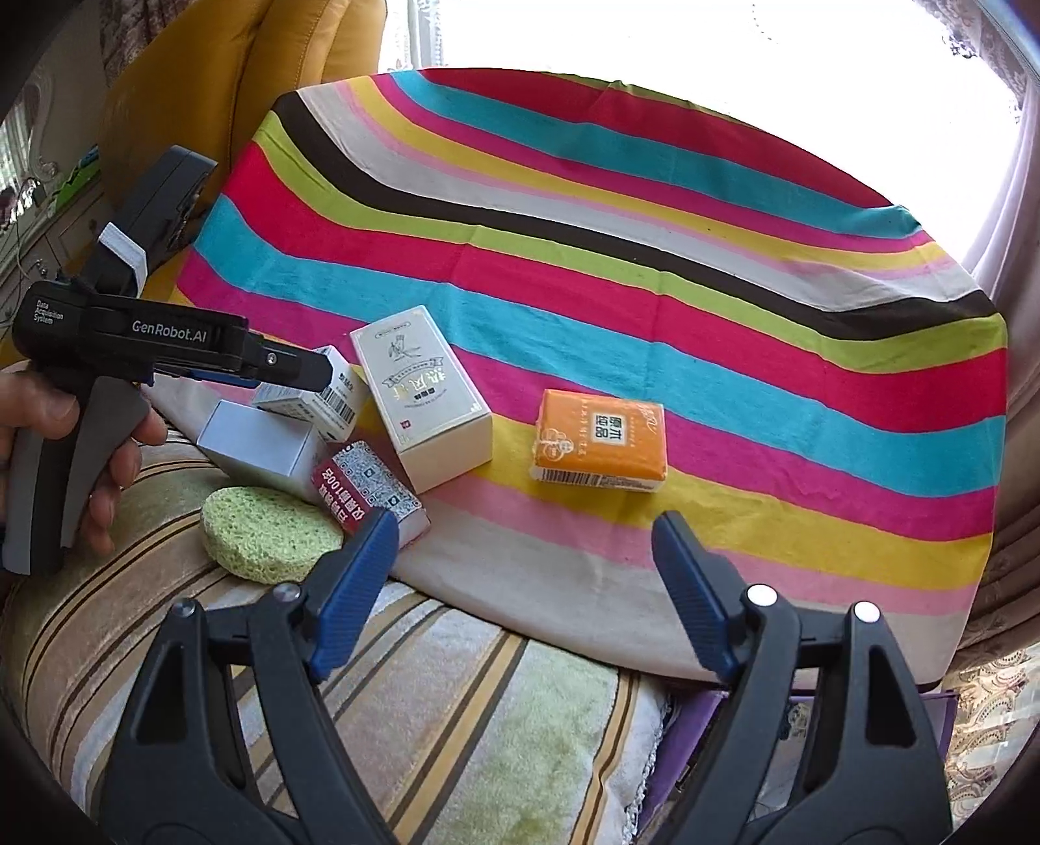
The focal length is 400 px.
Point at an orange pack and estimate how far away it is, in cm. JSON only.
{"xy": [593, 441], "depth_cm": 21.6}
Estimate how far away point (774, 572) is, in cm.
19.8
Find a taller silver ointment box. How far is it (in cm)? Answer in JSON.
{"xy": [435, 412], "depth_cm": 19.5}
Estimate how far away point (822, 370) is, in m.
0.304
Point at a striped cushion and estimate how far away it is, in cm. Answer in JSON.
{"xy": [474, 732], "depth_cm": 11.1}
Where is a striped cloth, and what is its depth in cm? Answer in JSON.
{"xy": [586, 236], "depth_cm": 39.6}
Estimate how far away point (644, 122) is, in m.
0.443
